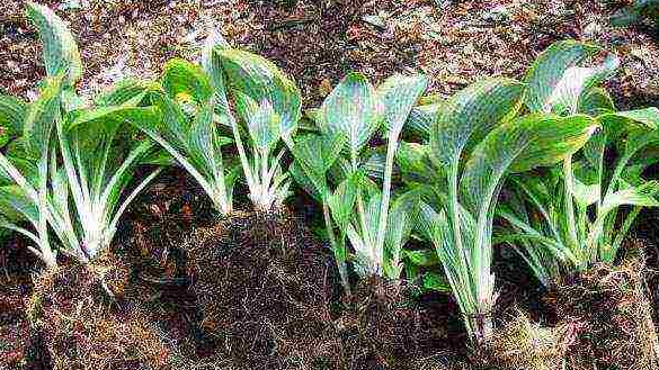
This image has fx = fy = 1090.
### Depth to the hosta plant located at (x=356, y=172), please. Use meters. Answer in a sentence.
Relative to the camera, the hosta plant located at (x=356, y=172) sits at a depth of 1.28 metres.

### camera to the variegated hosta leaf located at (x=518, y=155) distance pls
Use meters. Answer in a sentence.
The variegated hosta leaf located at (x=518, y=155) has a depth from the camera of 1.26 metres.

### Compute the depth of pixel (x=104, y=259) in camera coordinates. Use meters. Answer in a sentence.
Measured from the camera, pixel (x=104, y=259) is 1.31 metres away.

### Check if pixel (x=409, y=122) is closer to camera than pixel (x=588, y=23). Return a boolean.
True

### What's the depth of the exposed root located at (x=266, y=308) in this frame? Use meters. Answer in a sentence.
The camera depth at the exposed root located at (x=266, y=308) is 1.27 metres.

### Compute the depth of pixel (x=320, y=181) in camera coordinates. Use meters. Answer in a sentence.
The z-distance from the camera to pixel (x=320, y=181) is 1.31 metres.

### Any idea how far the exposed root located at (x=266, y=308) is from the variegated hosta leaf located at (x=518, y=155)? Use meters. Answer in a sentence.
The estimated distance from the variegated hosta leaf located at (x=518, y=155) to the exposed root located at (x=266, y=308) is 0.34 metres.

